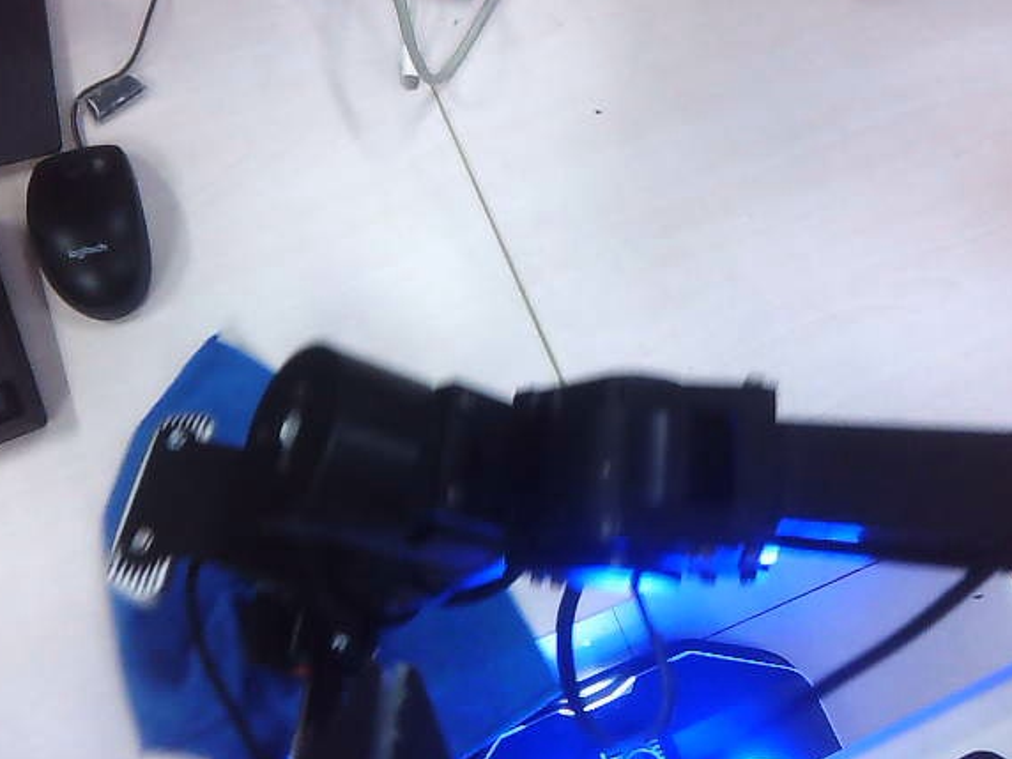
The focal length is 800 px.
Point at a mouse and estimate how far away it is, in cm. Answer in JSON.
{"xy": [87, 223], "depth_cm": 45.1}
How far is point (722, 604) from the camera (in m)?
0.446
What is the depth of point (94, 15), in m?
0.535
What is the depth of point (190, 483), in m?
0.311
